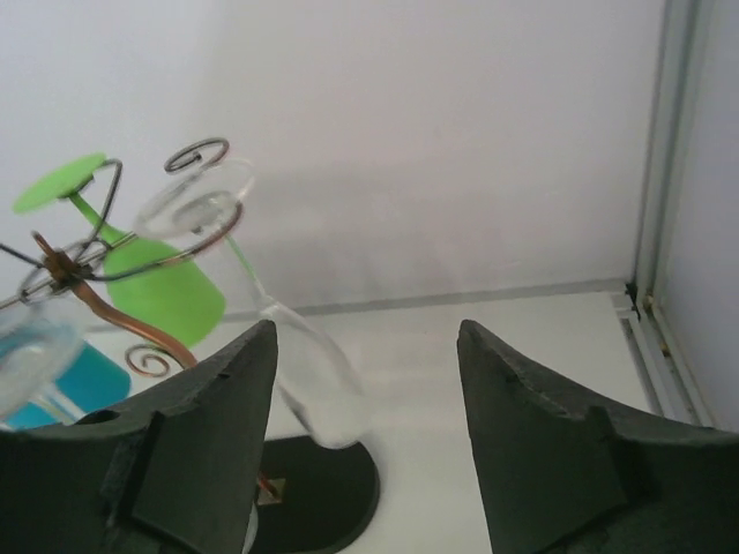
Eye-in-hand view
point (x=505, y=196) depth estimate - 55.2 cm
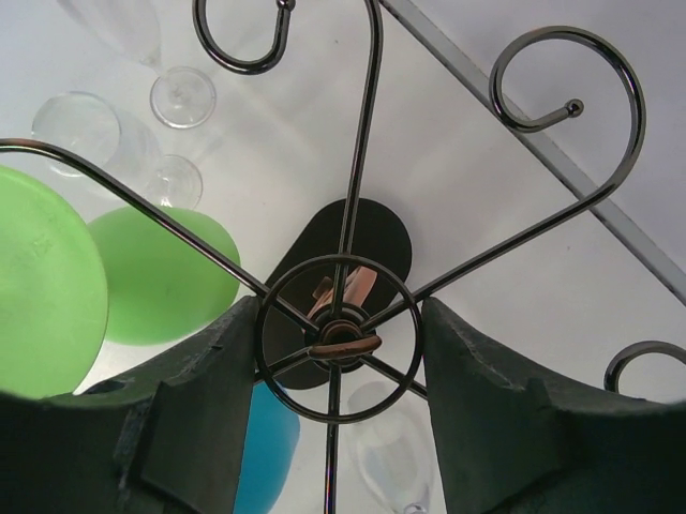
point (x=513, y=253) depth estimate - 47.9 cm
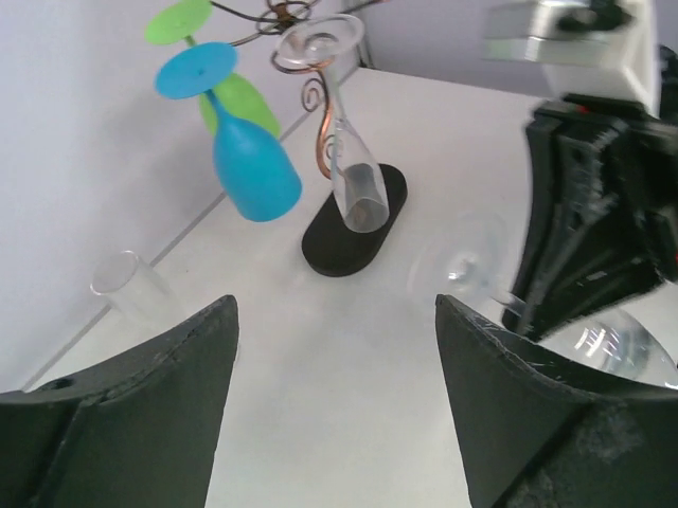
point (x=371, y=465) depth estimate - 43.8 cm
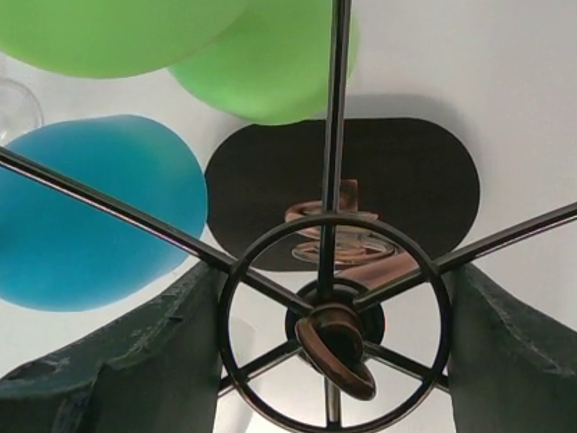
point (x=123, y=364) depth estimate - 8.0 cm
